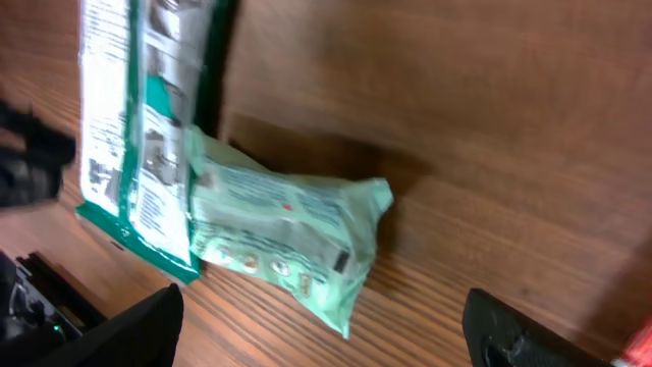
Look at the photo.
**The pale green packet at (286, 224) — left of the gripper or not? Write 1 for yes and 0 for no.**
1

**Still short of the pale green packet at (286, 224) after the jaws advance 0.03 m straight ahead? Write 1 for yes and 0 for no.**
1

